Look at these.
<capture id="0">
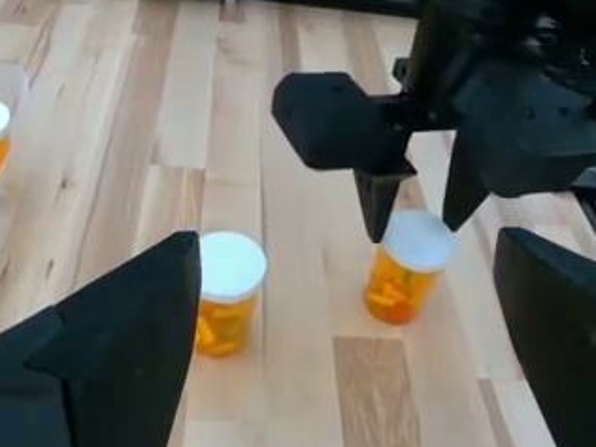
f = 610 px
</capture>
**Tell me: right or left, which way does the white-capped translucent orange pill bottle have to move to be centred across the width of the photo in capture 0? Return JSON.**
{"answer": "left"}

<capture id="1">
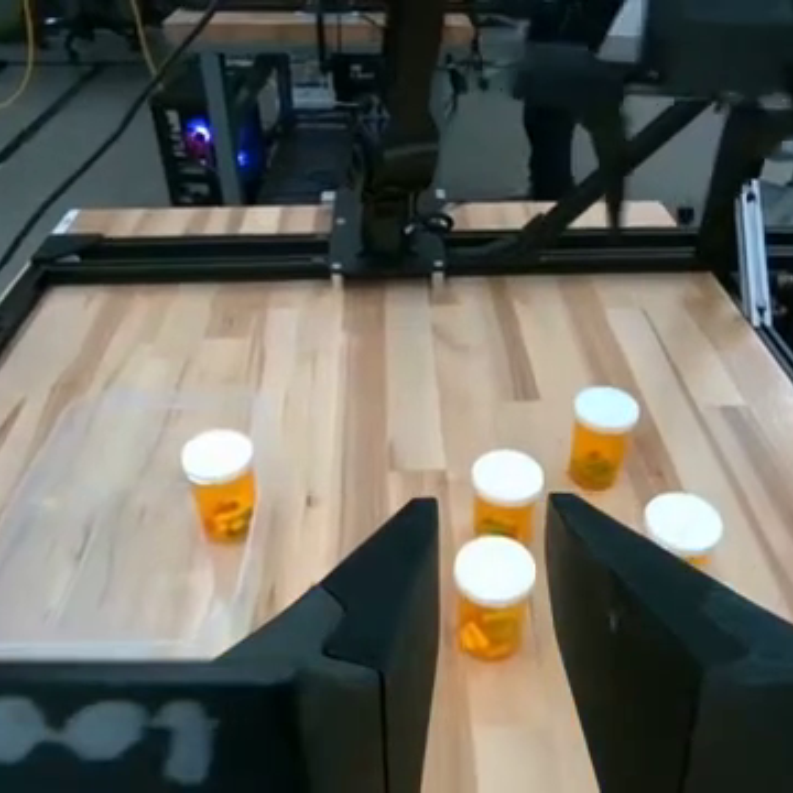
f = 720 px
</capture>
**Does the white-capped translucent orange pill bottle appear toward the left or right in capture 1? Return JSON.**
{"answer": "left"}

